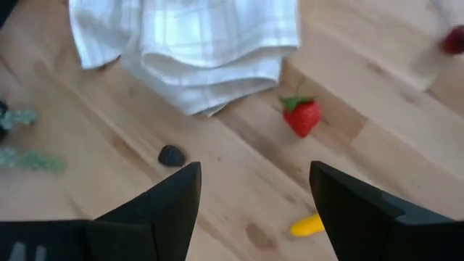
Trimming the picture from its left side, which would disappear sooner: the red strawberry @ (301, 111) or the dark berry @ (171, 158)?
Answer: the dark berry
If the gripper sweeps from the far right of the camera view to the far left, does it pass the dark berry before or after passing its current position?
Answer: after
